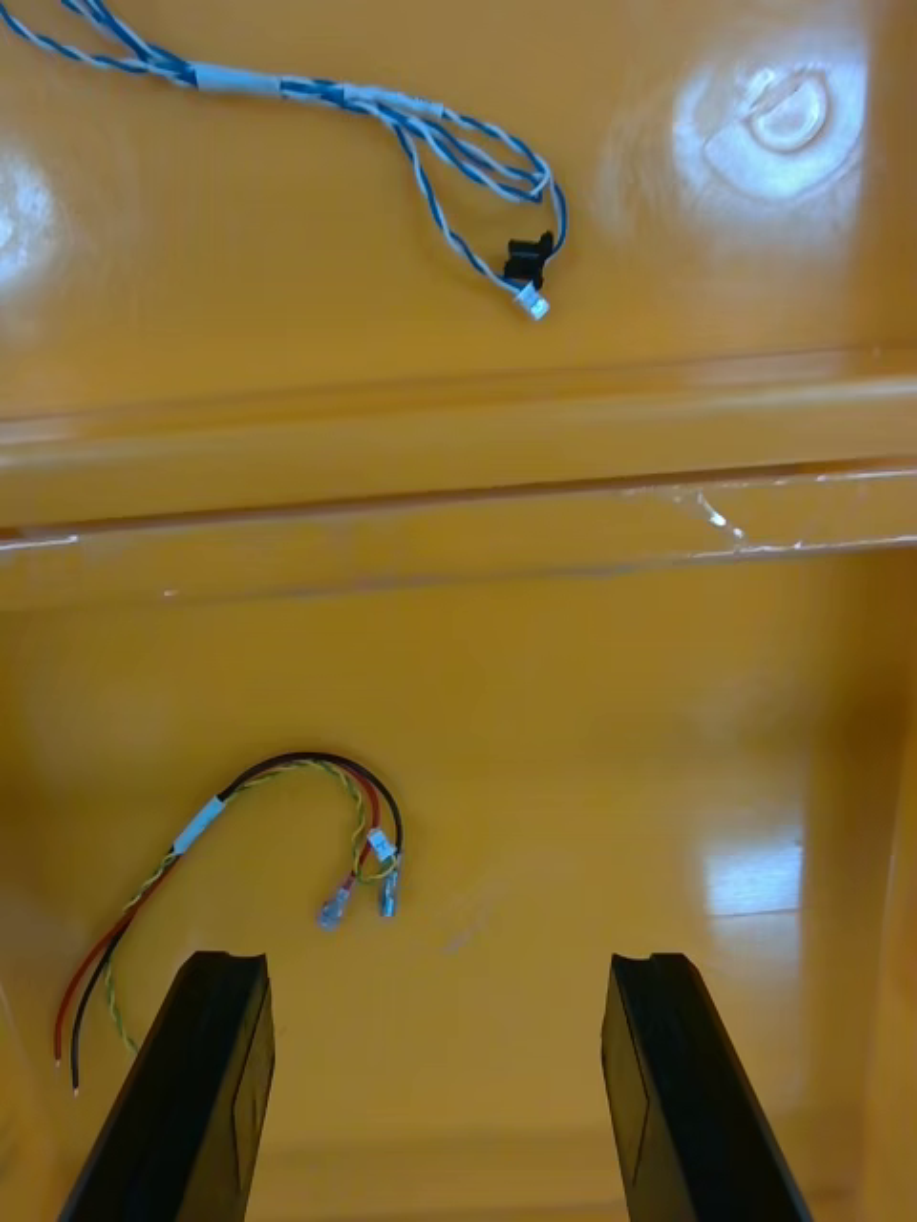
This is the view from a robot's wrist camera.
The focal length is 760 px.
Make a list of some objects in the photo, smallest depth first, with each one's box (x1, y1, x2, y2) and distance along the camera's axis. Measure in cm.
- blue and white cable: [0, 0, 567, 319]; 18.0 cm
- yellow plastic bin: [0, 0, 917, 1222]; 21.6 cm

